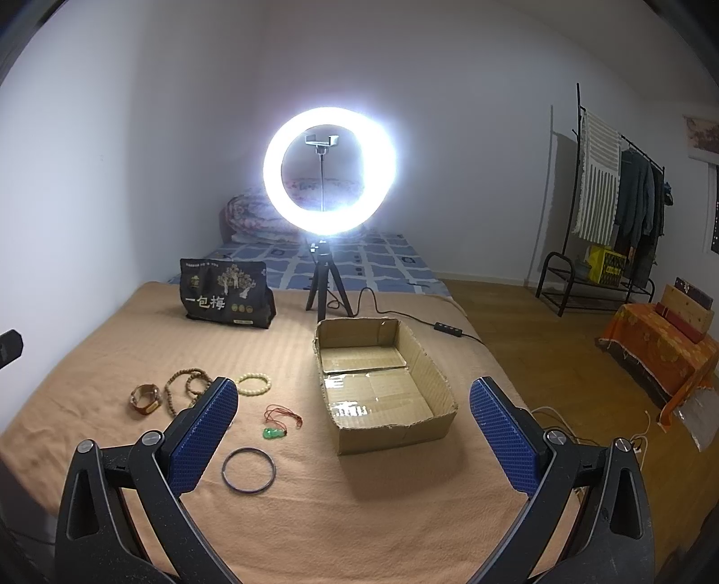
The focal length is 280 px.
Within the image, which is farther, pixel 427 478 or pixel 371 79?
pixel 371 79

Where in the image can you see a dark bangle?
[248, 471]

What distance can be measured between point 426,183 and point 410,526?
1.827 metres

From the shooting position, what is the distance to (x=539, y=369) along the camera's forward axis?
3.312 ft

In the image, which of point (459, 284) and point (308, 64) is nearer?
point (308, 64)

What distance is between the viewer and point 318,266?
58.7cm

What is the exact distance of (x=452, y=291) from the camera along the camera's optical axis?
1776 millimetres

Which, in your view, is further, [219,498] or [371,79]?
[371,79]

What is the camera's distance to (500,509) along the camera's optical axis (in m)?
0.233

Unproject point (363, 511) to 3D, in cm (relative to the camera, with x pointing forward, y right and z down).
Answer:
(24.7, 1.1, 24.2)

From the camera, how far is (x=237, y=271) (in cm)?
56.3

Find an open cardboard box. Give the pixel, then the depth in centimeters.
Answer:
(443,395), 37.2 centimeters

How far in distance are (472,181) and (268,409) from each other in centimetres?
187.4

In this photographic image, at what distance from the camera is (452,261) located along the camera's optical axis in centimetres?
191.8

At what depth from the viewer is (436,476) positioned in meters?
0.291

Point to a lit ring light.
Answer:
[329,170]

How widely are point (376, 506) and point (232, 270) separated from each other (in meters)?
0.521

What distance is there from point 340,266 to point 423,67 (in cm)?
152.6

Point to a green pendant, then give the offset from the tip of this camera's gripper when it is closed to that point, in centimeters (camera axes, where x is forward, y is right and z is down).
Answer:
(272, 432), offset (21.4, -11.5, 15.1)

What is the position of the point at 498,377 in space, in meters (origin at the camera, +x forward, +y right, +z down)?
(0.486, 0.291, 0.158)

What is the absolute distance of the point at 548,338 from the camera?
1.245 metres
